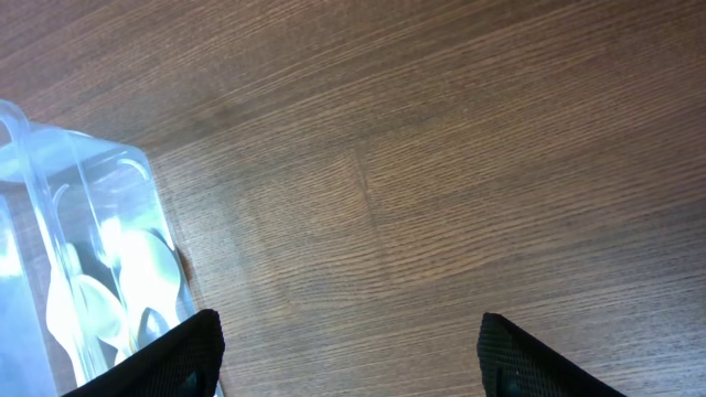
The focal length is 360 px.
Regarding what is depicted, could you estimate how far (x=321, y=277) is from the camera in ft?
0.83

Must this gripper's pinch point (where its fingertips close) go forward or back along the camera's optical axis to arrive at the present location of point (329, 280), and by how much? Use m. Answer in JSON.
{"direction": "forward", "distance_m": 0.157}

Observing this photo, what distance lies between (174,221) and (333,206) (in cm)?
12.8

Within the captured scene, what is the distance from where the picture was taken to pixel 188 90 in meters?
0.27

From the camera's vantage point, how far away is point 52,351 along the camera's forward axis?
0.30 m

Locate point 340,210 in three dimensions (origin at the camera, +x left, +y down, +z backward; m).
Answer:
(0.006, 0.009, -0.249)

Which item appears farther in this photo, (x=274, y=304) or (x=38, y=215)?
(x=38, y=215)

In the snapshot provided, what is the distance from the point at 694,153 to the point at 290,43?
0.853 feet

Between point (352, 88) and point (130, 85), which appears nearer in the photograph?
point (352, 88)

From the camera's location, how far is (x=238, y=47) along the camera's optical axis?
0.864 ft

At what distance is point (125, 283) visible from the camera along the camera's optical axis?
10.91 inches

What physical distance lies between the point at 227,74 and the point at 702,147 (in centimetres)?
30.5

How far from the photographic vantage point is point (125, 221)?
283 mm

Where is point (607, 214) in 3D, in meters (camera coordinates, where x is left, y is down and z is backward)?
(-0.155, 0.010, -0.214)

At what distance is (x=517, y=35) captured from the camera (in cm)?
22.3

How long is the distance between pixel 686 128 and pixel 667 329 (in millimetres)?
118

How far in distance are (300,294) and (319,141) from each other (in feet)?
0.36

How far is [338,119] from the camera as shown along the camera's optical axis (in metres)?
0.25

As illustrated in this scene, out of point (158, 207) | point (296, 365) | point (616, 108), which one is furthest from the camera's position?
point (158, 207)

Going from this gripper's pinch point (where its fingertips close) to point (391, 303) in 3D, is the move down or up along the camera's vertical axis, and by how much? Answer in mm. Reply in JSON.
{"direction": "down", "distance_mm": 37}

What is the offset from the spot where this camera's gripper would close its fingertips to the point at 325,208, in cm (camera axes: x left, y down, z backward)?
(1.6, -2.7, -15.6)

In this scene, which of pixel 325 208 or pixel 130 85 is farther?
pixel 130 85

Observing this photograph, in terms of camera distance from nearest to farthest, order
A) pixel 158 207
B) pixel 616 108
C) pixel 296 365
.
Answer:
1. pixel 616 108
2. pixel 296 365
3. pixel 158 207

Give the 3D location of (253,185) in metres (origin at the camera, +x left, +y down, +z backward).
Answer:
(0.071, -0.009, -0.263)

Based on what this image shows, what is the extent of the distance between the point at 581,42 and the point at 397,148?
0.418ft

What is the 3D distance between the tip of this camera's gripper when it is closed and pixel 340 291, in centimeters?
15.9

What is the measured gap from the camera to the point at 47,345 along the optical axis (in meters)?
0.30
